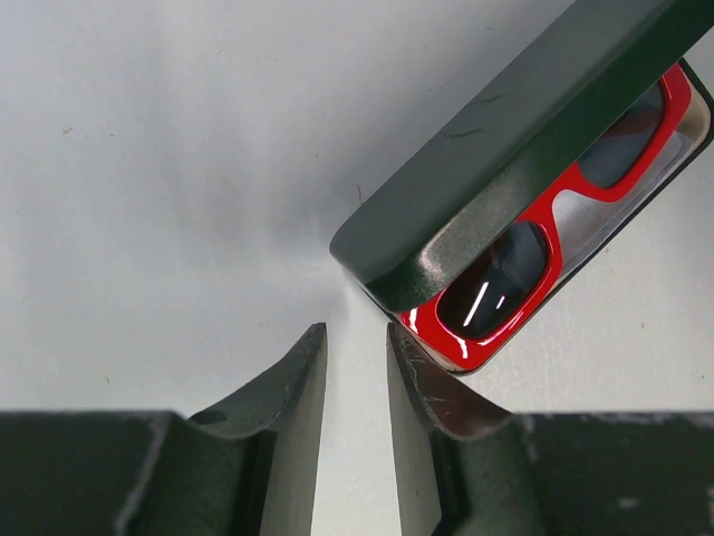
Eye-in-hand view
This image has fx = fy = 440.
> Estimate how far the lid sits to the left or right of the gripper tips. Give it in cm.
1.5 cm right
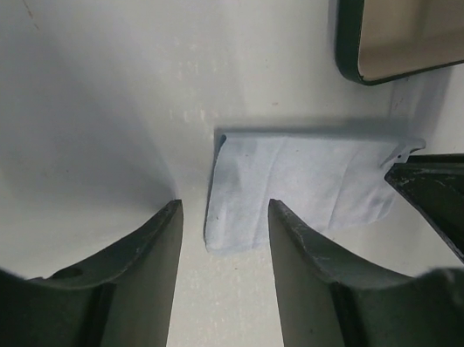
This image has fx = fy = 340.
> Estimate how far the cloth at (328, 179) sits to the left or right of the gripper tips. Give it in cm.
5.8 cm right
